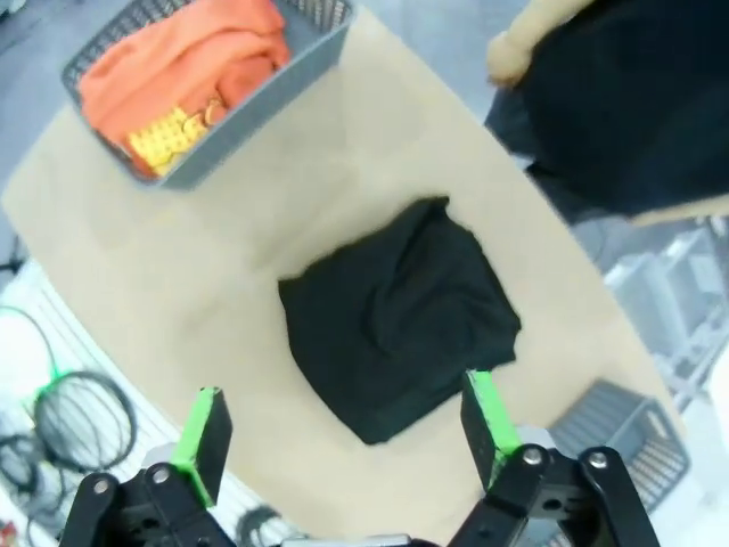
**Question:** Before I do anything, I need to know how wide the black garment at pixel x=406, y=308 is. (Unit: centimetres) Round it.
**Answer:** 25

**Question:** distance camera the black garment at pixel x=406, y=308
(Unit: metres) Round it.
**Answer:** 0.46

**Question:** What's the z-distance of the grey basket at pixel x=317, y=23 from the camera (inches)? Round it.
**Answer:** 18

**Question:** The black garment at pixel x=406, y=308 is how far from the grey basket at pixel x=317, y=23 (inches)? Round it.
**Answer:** 15

